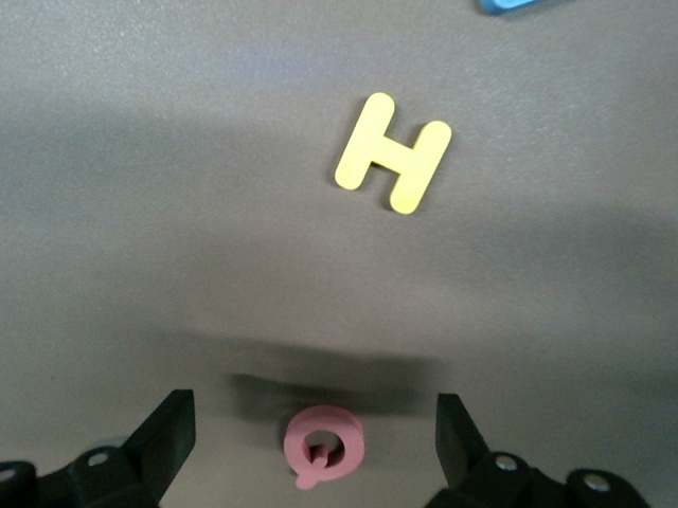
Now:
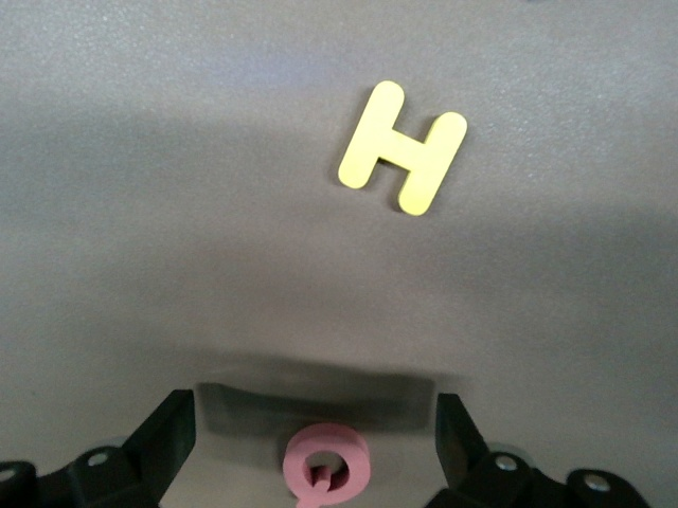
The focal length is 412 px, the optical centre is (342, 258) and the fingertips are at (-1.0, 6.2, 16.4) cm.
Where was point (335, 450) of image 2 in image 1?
[332, 429]
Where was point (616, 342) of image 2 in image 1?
[590, 329]
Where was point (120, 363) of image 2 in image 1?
[133, 350]
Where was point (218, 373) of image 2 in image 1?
[224, 359]
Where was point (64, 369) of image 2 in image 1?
[81, 356]
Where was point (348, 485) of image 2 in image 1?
[343, 462]
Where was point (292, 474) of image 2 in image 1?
[293, 452]
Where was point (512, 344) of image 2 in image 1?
[494, 332]
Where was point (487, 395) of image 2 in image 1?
[471, 378]
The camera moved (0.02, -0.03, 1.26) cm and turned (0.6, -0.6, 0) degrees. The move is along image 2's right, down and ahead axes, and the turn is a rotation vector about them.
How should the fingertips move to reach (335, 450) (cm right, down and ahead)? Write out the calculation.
In image 1: (332, 429)
Lens distortion: small
With the camera's turn undone = (332, 429) rotated by (-0.6, 0.6, 0) degrees = (336, 434)
Disparity in y = 434 − 450 = -16 px
Pixels from centre = 434 − 258 = 176 px
Depth = (focal length × move down − pixels from centre × move ahead) ÷ disparity = (412 × (-0.03) − 176 × 1.26) ÷ (-16) = (-12.36 − 221.76) ÷ (-16) = -234.12 ÷ (-16) = 14.6 cm
Right of the camera = (x − centre x) × depth ÷ focal length = (335 − 342) × 14.6 ÷ 412 = -0.2 cm
Down from the camera = (y − centre y) × depth ÷ focal length = (450 − 258) × 14.6 ÷ 412 = 6.8 cm
Offset = (right, down, depth) − fingertips = (-0.2, 6.8, 14.6) − (-1.0, 6.2, 16.4) = (0.8, 0.6, -1.8) cm
Between the fingers? yes
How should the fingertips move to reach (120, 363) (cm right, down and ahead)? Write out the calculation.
In image 1: (133, 350)
Lens distortion: small
With the camera's turn undone = (133, 350) rotated by (-0.6, 0.6, 0) degrees = (138, 354)
Disparity in x = 138 − 120 = 18 px
Pixels from centre = 138 − 342 = -204 px
Depth = (focal length × move right − pixels from centre × move ahead) ÷ disparity = (412 × 0.02 − (-204) × 1.26) ÷ 18 = (8.24 − (-257.04)) ÷ 18 = 265.28 ÷ 18 = 14.7 cm
Right of the camera = (x − centre x) × depth ÷ focal length = (120 − 342) × 14.7 ÷ 412 = -7.9 cm
Down from the camera = (y − centre y) × depth ÷ focal length = (363 − 258) × 14.7 ÷ 412 = 3.7 cm
Offset = (right, down, depth) − fingertips = (-7.9, 3.7, 14.7) − (-1.0, 6.2, 16.4) = (-6.9, -2.5, -1.7) cm
Between the fingers? no
